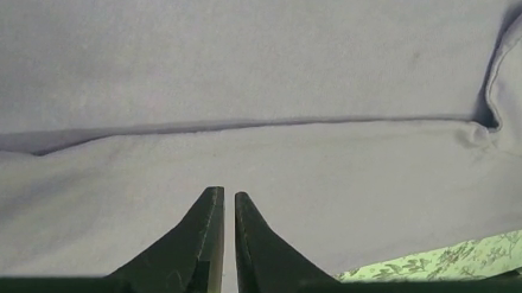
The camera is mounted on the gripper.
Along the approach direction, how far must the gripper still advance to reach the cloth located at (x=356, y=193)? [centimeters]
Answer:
Around 8.5 cm.
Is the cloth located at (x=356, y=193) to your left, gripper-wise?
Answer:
Nope.
